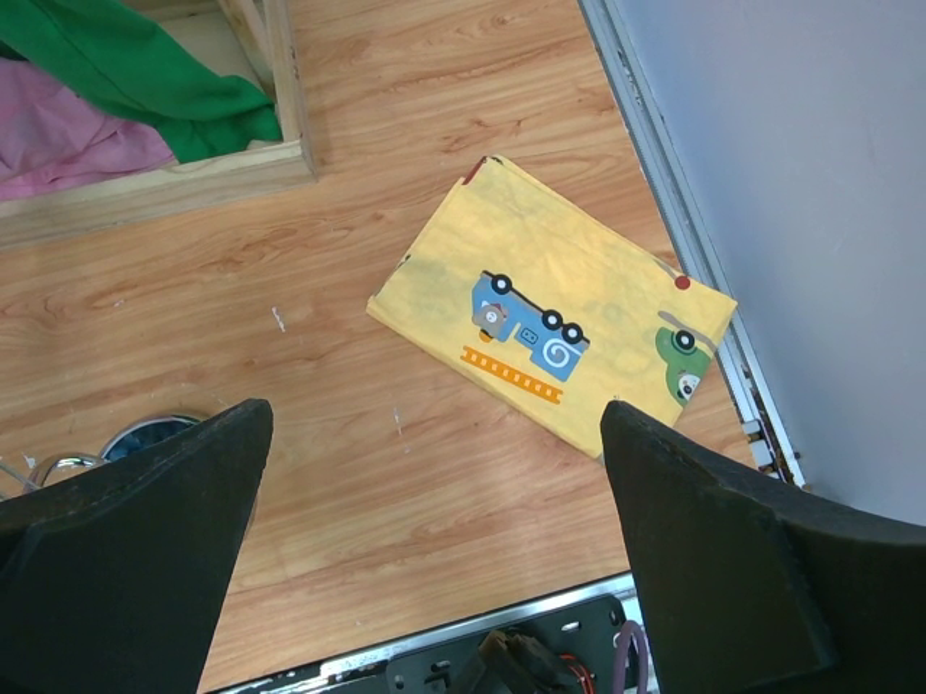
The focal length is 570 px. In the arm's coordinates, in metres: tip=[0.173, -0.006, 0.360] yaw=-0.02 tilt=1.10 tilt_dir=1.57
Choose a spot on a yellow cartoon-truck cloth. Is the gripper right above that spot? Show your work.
Yellow cartoon-truck cloth: at (515, 289)
Where the gripper would land: (461, 460)
Error right in the picture ≈ 0.049 m
Error up in the picture ≈ 0.150 m
Picture right, in the arm's axes = (cos(yaw), sin(yaw)) = (cos(-0.02), sin(-0.02)) = (1.000, -0.020)
Picture up, in the arm's axes = (-sin(yaw), cos(yaw)) = (0.020, 1.000)
Move = error right × picture right + error up × picture up = 0.049 × (1.000, -0.020) + 0.150 × (0.020, 1.000) = (0.052, 0.149) m
Target = tip + move = (0.173, -0.006) + (0.052, 0.149) = (0.225, 0.143) m
Length of the move = √(0.052² + 0.149²) = 0.158 m
Lined up (within 0.02 m)? 0.158 ≥ 0.02, so no
